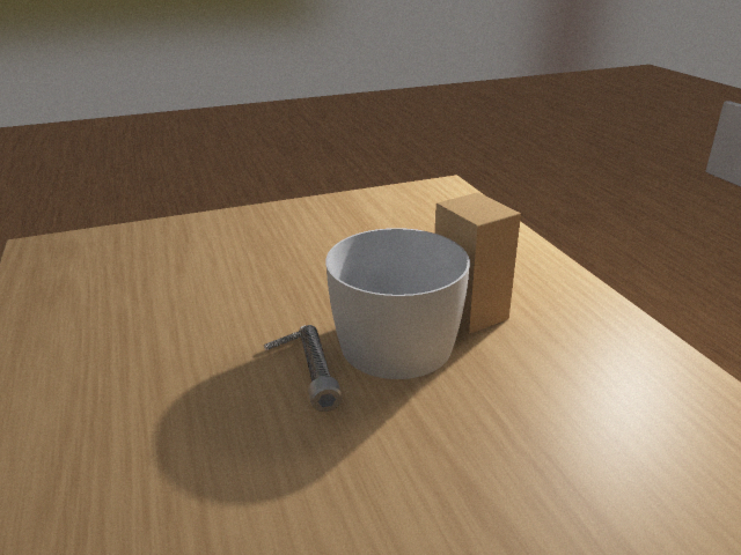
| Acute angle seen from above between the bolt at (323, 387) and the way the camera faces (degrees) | 13 degrees |
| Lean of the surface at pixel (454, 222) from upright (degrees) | 0 degrees |
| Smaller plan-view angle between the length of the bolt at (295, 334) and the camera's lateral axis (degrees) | 36 degrees |
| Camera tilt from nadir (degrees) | 60 degrees |
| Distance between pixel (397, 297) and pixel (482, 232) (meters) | 0.135 metres |
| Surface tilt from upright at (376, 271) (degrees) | 6 degrees |
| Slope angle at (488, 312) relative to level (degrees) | 90 degrees |
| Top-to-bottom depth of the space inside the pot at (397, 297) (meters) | 0.101 metres |
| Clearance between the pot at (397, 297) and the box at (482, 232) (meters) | 0.006 metres |
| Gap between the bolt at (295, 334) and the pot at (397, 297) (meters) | 0.034 metres |
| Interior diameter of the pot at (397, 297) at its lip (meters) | 0.145 metres |
